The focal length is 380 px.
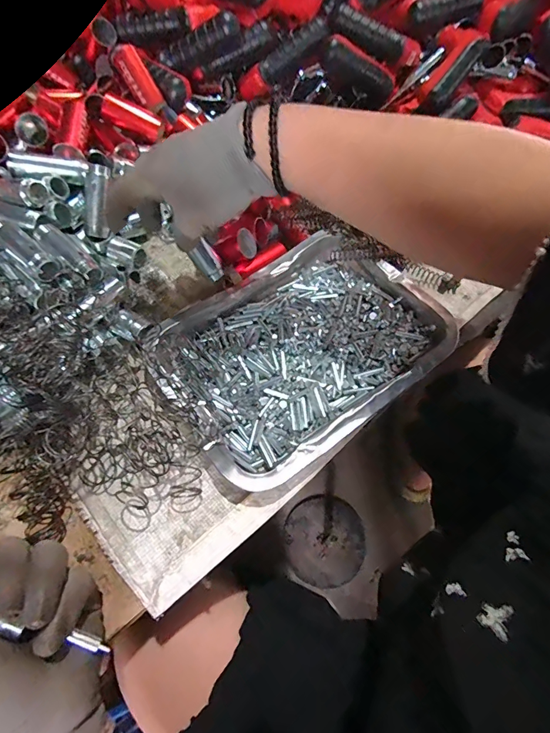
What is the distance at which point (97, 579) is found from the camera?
0.282 metres

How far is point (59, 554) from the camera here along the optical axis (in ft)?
0.802

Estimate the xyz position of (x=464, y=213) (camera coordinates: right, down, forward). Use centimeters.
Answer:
(12.0, -9.7, 24.2)

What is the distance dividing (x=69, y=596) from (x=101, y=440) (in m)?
0.123

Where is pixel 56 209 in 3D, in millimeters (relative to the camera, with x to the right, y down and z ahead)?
(-221, -159, 388)

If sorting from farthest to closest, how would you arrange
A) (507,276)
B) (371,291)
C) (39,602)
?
(371,291) > (507,276) > (39,602)

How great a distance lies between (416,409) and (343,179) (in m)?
0.365

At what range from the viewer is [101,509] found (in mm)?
301

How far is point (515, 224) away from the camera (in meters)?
0.239

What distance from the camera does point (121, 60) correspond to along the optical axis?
1.371 feet

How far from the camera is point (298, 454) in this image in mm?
300

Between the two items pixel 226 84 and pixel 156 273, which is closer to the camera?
pixel 156 273

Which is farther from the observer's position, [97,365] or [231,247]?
[231,247]

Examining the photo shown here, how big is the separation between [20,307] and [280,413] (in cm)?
24.4

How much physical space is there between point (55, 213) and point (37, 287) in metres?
0.096

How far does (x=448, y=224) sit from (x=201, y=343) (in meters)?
0.230

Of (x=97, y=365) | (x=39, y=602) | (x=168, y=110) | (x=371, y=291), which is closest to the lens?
(x=39, y=602)

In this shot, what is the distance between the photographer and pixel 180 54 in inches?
18.16

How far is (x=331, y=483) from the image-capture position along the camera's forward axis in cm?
87.7

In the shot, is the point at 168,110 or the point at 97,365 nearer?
the point at 97,365

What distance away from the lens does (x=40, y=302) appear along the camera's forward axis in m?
0.340

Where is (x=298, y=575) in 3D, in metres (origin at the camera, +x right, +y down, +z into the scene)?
(0.049, 0.429, 0.783)

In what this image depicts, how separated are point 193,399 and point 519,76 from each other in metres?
0.673
